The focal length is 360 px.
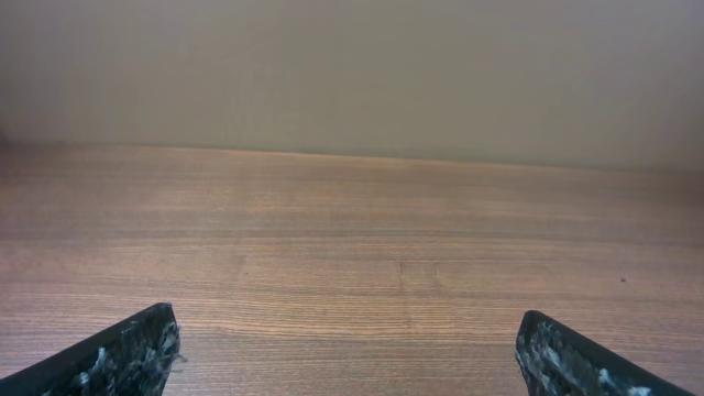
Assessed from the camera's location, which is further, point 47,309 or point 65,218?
point 65,218

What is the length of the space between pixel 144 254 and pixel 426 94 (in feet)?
1.534

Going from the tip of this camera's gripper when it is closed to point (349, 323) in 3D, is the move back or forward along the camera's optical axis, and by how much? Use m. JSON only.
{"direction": "forward", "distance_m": 0.214}

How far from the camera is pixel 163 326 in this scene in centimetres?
8.8

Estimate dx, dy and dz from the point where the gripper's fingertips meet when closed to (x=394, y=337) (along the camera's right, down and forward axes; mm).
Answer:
(36, 83, 205)

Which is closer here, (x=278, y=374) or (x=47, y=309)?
(x=278, y=374)

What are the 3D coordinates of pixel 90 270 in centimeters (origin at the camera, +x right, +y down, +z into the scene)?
(-25.5, 6.9, 34.4)

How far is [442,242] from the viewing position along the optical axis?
422 millimetres

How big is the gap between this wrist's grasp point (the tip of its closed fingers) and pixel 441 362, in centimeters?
22.2

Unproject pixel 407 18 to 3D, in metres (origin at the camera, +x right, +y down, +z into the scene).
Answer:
(0.083, -0.272, 0.534)

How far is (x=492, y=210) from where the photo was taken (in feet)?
1.625

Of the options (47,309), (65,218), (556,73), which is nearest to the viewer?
(47,309)

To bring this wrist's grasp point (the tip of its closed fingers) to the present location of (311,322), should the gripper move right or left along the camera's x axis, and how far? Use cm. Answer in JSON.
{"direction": "left", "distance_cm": 3.4}

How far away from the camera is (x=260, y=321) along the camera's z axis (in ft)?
1.001

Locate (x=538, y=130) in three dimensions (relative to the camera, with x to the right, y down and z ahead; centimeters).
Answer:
(33.0, -12.2, 62.8)

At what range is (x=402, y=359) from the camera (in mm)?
282

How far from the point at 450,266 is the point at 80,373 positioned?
36.0 cm

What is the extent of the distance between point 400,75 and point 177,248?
0.415 m

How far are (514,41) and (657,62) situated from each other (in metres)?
0.245

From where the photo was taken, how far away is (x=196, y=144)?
62.3 centimetres

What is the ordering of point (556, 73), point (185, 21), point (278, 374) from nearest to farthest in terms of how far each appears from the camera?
point (278, 374) < point (185, 21) < point (556, 73)

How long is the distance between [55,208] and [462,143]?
607mm

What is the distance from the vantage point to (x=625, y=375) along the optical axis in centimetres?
6.1

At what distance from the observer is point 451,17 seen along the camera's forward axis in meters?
0.535

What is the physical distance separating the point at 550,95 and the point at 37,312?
28.44 inches

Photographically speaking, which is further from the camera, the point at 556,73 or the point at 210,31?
the point at 556,73

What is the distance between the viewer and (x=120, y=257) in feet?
1.188
